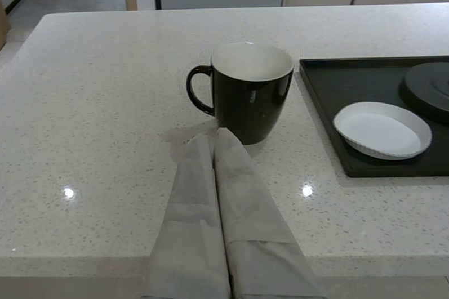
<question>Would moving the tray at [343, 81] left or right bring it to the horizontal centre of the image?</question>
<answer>left</answer>
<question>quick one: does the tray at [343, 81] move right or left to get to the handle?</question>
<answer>left</answer>
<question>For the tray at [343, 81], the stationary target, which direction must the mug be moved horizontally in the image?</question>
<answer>right</answer>
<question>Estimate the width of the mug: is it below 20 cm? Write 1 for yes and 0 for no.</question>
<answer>1</answer>
